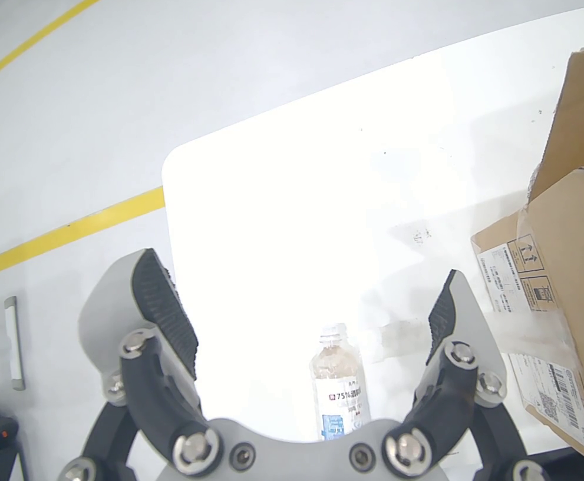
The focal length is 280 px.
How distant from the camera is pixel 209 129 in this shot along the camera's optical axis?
49.78 inches

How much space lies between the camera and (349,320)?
0.40 meters

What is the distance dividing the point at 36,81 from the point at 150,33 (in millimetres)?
832

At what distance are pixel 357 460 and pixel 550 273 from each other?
0.24m

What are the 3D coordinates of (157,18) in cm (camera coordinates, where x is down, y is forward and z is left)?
(-113.6, 146.1, 69.1)

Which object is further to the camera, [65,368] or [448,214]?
[65,368]

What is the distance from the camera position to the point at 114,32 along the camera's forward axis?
1532 mm

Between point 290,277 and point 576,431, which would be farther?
point 290,277

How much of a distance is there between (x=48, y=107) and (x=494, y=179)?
84.58 inches

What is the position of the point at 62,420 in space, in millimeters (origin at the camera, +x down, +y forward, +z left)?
(835, 1231, 1077)

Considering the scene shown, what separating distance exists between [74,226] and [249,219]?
4.457 feet

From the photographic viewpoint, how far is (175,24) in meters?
1.42

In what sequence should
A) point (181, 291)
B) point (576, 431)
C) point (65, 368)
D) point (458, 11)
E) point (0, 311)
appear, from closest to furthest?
point (576, 431) → point (181, 291) → point (458, 11) → point (65, 368) → point (0, 311)

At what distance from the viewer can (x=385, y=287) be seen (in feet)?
1.31

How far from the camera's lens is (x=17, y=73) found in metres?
1.73

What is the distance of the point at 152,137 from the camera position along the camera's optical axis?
1.34 metres

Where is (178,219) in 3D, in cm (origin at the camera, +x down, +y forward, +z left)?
(-3.8, 51.2, 20.3)

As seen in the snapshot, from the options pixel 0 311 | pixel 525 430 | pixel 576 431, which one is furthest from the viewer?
pixel 0 311

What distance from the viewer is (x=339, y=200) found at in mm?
439

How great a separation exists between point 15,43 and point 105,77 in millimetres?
1024

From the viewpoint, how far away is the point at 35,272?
142.1cm

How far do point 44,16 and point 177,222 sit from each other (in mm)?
2334

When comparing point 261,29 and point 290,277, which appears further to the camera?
point 261,29
